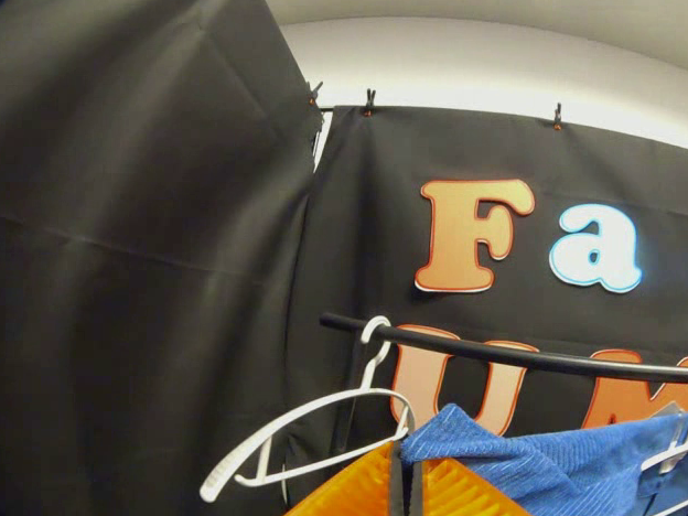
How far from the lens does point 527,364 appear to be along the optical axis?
26.1cm

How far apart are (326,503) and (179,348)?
0.540 metres

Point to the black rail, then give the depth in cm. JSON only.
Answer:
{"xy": [587, 366], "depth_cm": 22.5}

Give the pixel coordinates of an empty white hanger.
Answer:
(307,421)

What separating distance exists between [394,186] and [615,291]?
616 mm

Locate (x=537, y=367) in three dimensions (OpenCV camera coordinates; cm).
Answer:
(16.2, 10.8, 25.5)

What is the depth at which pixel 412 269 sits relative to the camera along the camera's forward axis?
0.790 meters

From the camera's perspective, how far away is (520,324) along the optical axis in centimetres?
63.8

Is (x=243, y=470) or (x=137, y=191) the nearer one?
(x=137, y=191)

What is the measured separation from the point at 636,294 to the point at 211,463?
963mm

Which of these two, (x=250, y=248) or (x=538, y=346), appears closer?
(x=538, y=346)

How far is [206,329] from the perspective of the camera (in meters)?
0.606

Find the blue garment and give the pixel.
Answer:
(587, 471)

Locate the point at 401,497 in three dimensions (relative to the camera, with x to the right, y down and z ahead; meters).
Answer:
(0.013, 0.083, 0.084)

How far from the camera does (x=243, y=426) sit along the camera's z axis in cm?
64.6

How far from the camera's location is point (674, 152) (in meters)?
0.610

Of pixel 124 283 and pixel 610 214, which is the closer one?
pixel 124 283

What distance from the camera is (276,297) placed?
81.0 centimetres

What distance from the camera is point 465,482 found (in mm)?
89

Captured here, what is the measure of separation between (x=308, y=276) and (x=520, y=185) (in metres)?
0.585
